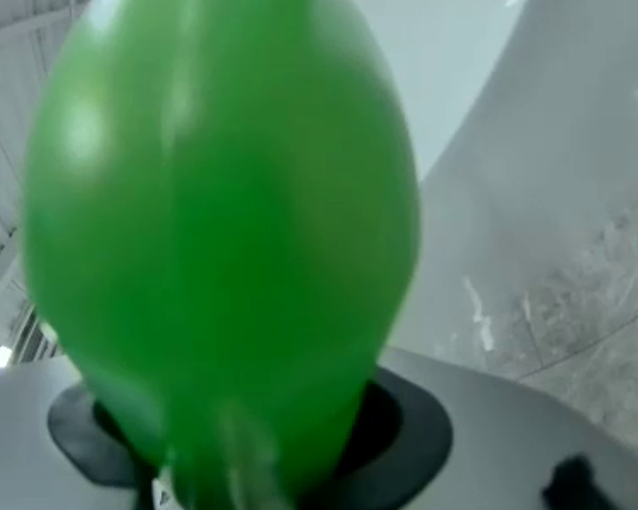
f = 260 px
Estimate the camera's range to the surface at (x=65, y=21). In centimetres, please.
It's 103.1 centimetres away.
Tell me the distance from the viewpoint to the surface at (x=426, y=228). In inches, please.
Looks like 14.7 inches.
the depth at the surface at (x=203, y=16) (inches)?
It's 2.6 inches away.
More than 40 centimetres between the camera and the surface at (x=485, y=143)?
No.
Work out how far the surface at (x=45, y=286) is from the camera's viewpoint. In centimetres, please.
6.9 centimetres, roughly.
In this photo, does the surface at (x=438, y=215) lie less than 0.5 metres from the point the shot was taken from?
Yes.
